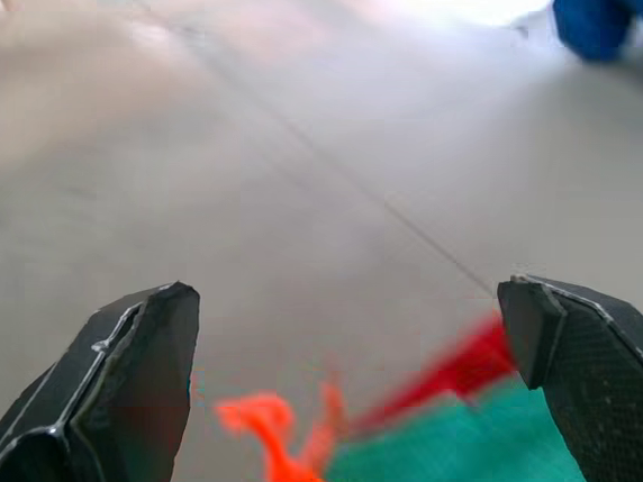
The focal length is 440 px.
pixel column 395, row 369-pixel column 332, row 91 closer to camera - Pixel column 395, row 369
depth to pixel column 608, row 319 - 2.8 inches
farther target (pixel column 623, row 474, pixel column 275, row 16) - Pixel column 275, row 16
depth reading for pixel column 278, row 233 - 10.8 inches
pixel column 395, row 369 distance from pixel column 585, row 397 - 6.0 inches
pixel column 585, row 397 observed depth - 3.0 inches
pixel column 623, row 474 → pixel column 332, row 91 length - 12.9 inches
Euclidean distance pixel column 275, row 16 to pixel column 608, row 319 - 16.6 inches
